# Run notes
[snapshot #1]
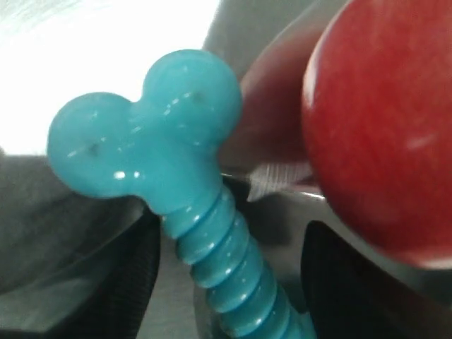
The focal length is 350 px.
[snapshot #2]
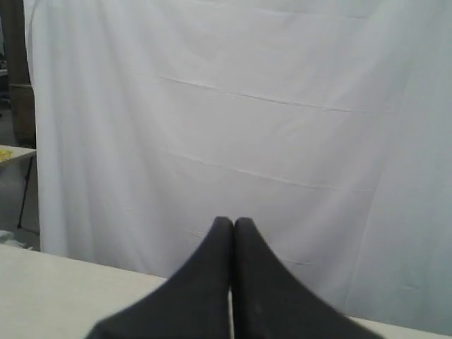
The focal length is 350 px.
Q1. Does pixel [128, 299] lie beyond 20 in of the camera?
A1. Yes.

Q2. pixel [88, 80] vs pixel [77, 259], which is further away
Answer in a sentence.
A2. In this photo, of pixel [88, 80] and pixel [77, 259], the more distant one is pixel [77, 259].

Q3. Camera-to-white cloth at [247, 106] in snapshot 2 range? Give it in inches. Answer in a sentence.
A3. The white cloth at [247, 106] in snapshot 2 sits 41.2 in from the camera.

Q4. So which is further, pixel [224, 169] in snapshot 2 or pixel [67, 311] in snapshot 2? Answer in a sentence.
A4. Between pixel [224, 169] in snapshot 2 and pixel [67, 311] in snapshot 2, the greater distance from the camera belongs to pixel [224, 169] in snapshot 2.

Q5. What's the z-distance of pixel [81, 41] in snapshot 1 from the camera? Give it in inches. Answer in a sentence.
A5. The distance from the camera to pixel [81, 41] in snapshot 1 is 4.4 in.

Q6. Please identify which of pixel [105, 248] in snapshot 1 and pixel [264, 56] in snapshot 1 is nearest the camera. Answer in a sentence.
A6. From the camera's viewpoint, the closer of pixel [105, 248] in snapshot 1 and pixel [264, 56] in snapshot 1 is pixel [105, 248] in snapshot 1.

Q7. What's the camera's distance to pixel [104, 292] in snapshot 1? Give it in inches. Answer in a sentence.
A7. The picture puts pixel [104, 292] in snapshot 1 at a depth of 2.7 in.

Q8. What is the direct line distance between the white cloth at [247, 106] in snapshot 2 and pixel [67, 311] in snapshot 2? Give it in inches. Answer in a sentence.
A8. Between the white cloth at [247, 106] in snapshot 2 and pixel [67, 311] in snapshot 2, the distance is 27.6 in.

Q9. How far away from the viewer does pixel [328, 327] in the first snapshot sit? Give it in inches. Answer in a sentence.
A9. Pixel [328, 327] in the first snapshot lies at roughly 3.7 in from the camera.

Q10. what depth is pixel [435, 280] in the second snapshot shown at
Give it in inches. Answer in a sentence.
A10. The camera sees pixel [435, 280] in the second snapshot shown at a depth of 41.4 in.

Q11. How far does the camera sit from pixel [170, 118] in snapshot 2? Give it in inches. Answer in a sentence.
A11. The range from the camera to pixel [170, 118] in snapshot 2 is 43.6 in.

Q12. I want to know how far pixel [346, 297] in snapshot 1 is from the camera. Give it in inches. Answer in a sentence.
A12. The z-distance from the camera to pixel [346, 297] in snapshot 1 is 3.3 in.

